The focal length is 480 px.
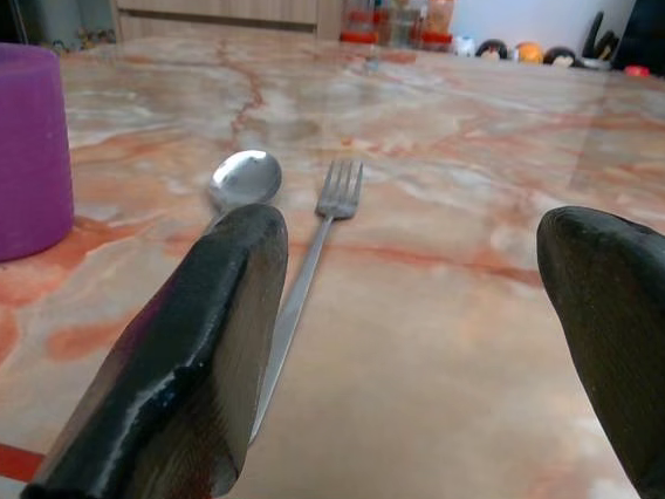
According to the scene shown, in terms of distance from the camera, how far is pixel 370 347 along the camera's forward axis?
17.8 centimetres

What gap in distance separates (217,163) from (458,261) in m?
0.188

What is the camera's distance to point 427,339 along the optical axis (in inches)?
7.25

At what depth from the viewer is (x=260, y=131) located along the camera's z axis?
0.404 m

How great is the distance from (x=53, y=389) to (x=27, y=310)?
0.049 m

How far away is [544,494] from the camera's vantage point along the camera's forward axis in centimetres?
13.1

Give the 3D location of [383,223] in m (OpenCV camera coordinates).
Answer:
(0.029, -0.015, 0.268)

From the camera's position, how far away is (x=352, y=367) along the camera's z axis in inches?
6.62

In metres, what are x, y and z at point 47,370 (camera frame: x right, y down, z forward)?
(-0.097, 0.041, 0.163)

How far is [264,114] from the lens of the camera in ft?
1.476

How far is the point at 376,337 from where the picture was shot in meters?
0.183

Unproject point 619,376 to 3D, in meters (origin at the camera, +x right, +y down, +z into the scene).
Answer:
(0.046, 0.020, 0.074)

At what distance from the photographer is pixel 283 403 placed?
0.501 ft

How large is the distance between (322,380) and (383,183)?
0.602 feet

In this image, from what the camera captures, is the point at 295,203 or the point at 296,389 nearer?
the point at 296,389

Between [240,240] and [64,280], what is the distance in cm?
16.8

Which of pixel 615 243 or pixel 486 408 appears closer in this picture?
pixel 615 243

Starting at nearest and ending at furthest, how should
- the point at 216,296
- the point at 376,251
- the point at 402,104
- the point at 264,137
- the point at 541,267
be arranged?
the point at 216,296
the point at 541,267
the point at 376,251
the point at 264,137
the point at 402,104

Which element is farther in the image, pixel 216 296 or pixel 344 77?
pixel 344 77

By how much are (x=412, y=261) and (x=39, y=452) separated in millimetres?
166

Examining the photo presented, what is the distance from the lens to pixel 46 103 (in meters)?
0.194

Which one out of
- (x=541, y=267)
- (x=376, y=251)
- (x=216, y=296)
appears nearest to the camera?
(x=216, y=296)

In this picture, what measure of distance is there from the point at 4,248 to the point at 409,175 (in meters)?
0.242
